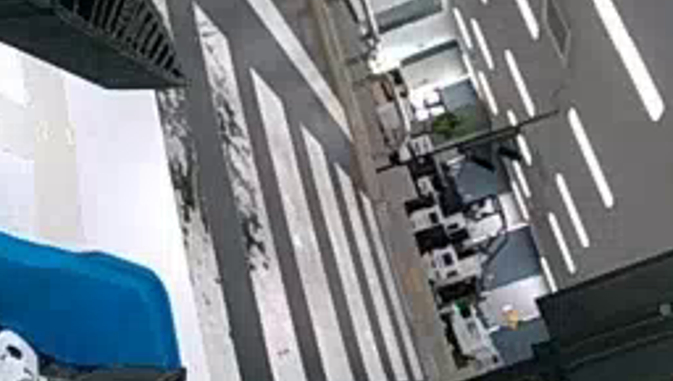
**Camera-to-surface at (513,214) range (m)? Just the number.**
9.64

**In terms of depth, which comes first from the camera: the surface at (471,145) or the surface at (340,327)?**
surface at (340,327)

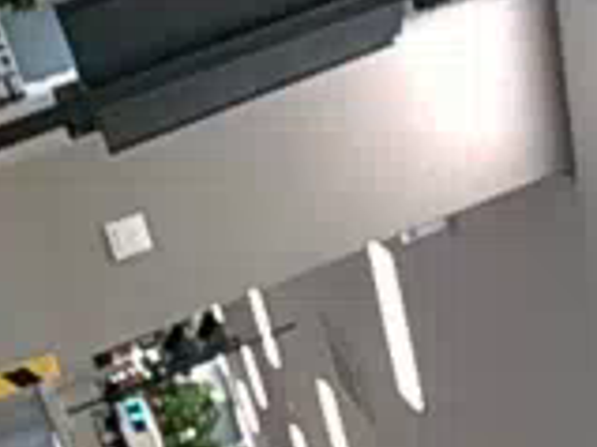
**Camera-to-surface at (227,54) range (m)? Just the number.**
1.63

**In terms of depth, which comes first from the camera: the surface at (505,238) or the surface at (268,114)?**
surface at (268,114)

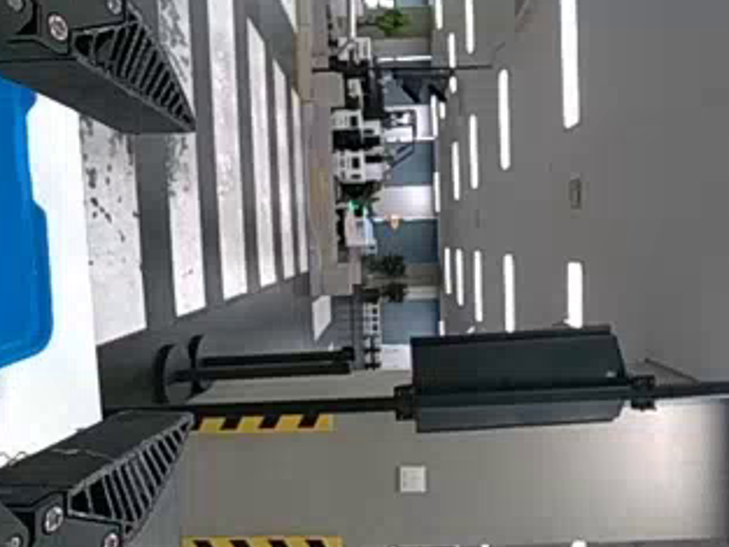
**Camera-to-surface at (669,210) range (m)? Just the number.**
2.82

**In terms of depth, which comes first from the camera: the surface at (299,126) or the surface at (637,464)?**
surface at (637,464)

